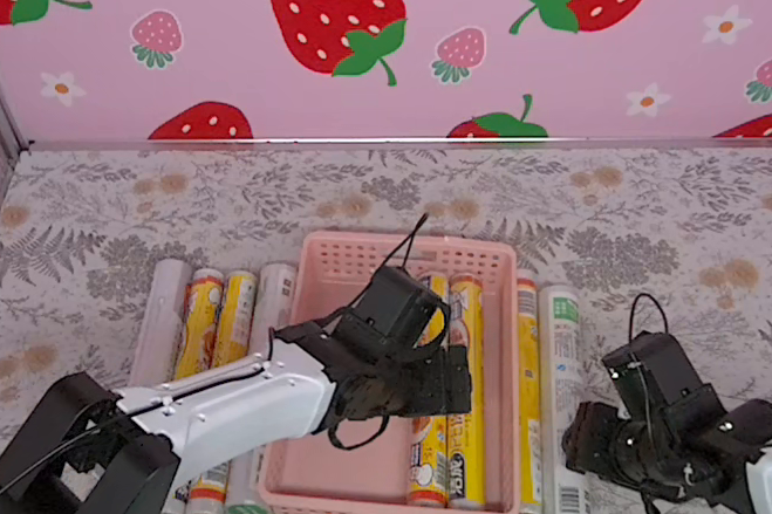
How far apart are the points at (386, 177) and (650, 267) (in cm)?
37.5
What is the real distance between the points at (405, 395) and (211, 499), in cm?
24.5
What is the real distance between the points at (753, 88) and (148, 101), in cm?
85.8
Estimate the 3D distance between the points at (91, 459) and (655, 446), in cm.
45.3
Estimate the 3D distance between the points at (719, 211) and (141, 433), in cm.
90.9
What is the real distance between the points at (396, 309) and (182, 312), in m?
0.39
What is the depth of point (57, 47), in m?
1.12
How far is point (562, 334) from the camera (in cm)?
98.4
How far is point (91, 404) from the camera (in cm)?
50.2
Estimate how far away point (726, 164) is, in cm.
122.2
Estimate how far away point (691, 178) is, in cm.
120.8
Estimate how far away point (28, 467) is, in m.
0.49
